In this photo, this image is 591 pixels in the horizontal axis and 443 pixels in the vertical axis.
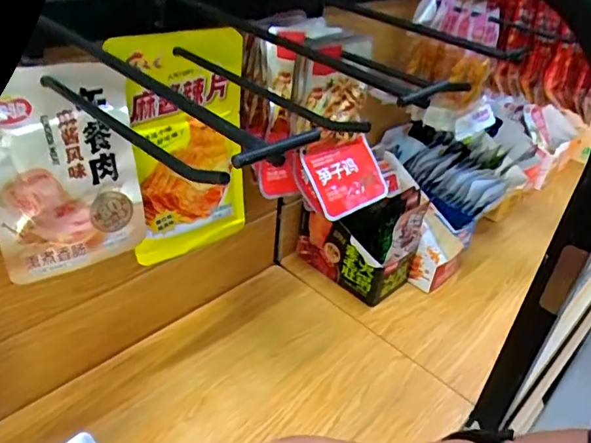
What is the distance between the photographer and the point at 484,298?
0.69m

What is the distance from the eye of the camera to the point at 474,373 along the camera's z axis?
572mm

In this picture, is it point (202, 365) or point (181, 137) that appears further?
point (202, 365)

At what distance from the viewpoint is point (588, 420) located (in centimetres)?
199.9

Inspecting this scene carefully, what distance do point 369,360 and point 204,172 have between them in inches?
11.70

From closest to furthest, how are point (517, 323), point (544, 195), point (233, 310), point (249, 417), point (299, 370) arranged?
point (517, 323) < point (249, 417) < point (299, 370) < point (233, 310) < point (544, 195)

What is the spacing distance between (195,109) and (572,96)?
0.72m

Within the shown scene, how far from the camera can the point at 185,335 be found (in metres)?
0.57

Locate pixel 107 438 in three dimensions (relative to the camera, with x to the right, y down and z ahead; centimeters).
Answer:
(-17.8, 20.6, 47.5)

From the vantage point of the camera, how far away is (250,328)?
1.950 feet

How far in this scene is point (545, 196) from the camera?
0.92 metres

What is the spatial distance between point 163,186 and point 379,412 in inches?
12.51

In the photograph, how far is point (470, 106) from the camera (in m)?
0.63

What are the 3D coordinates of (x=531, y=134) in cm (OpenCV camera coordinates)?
(43.7, -16.2, 92.7)

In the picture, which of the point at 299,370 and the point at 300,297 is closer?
the point at 299,370

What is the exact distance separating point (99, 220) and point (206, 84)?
13.7cm

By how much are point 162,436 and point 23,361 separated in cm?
14.9

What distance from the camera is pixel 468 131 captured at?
2.145ft

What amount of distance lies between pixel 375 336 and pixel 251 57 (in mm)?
357

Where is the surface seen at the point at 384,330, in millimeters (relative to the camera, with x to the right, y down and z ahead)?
(110, 134, 616)

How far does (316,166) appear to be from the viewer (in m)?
0.45

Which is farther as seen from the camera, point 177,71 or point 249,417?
point 249,417

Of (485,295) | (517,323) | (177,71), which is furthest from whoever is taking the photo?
(485,295)
